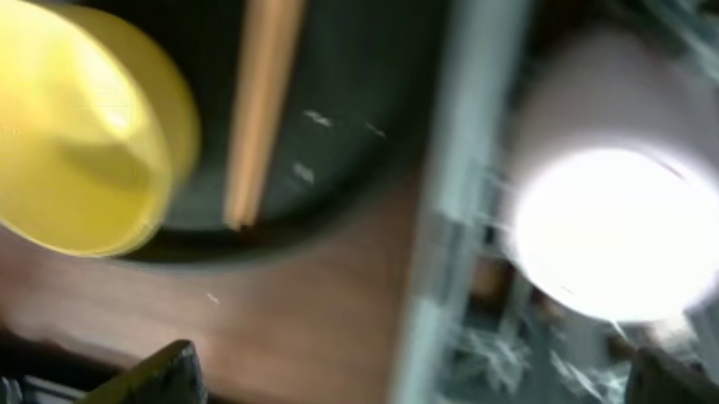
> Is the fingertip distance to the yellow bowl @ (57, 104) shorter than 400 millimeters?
Yes.
